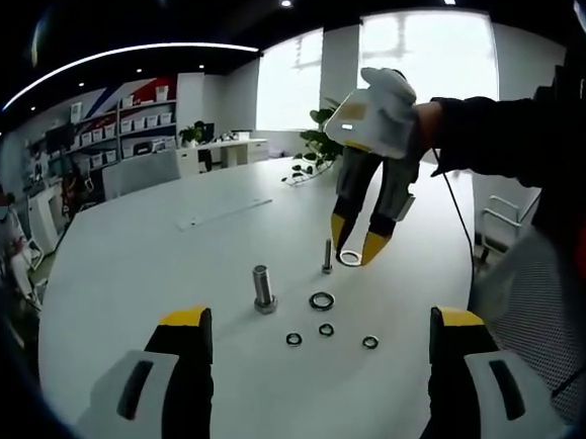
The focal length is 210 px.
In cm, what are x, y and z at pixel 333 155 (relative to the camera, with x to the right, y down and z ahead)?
(16.3, -26.4, 84.0)

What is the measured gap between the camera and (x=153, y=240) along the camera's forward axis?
0.434m

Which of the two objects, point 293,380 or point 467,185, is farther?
point 467,185

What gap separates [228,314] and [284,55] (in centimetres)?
412.6

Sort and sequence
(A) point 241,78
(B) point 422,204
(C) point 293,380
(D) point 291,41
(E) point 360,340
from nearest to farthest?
(C) point 293,380, (E) point 360,340, (B) point 422,204, (D) point 291,41, (A) point 241,78

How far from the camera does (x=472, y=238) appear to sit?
0.410 metres

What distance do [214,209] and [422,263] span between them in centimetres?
54.6

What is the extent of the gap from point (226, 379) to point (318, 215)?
0.443m

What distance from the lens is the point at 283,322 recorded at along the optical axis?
0.251 metres

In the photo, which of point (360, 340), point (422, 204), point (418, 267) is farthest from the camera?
point (422, 204)

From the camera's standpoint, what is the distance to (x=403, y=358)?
0.600 feet

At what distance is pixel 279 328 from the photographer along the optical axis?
0.794 ft

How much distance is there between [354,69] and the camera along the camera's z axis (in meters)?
2.166

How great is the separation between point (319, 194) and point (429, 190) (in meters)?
0.515

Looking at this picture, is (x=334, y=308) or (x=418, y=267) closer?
(x=334, y=308)

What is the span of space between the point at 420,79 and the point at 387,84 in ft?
8.295

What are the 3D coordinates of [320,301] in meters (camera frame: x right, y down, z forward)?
(0.036, 0.115, 0.281)

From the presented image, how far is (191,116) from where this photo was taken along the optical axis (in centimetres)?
428.6

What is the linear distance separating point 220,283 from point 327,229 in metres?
0.268

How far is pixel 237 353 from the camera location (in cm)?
20.5

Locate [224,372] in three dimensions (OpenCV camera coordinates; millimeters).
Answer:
(-79, 164, 180)

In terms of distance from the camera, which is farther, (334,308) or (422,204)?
(422,204)

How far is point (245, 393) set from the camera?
15.8cm
